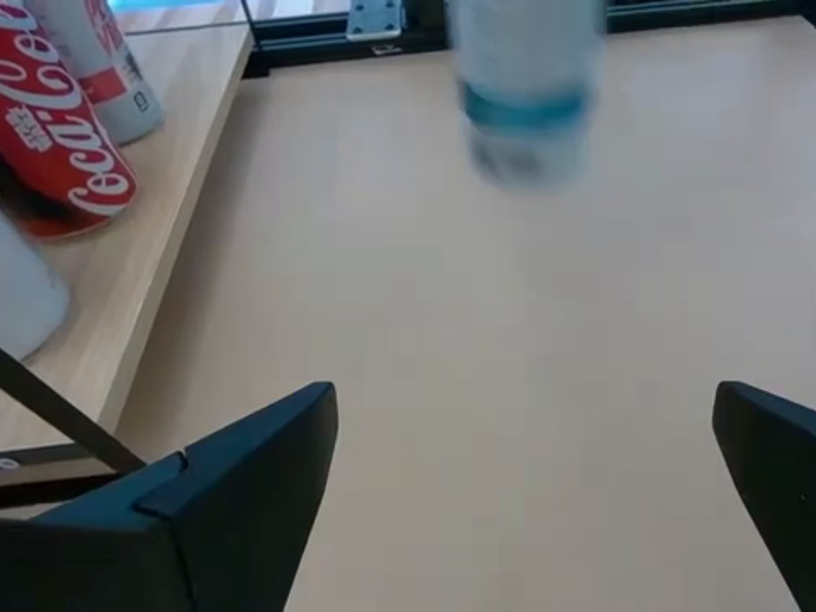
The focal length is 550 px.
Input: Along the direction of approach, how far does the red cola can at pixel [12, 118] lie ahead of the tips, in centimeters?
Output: 16 cm
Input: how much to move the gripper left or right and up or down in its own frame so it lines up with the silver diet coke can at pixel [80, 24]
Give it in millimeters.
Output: left by 231 mm, up by 102 mm
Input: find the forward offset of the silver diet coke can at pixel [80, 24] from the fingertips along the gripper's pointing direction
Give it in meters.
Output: 0.24 m
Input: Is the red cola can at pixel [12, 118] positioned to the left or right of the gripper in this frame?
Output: left
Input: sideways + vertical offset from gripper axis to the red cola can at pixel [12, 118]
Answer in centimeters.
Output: left by 21 cm, up by 5 cm
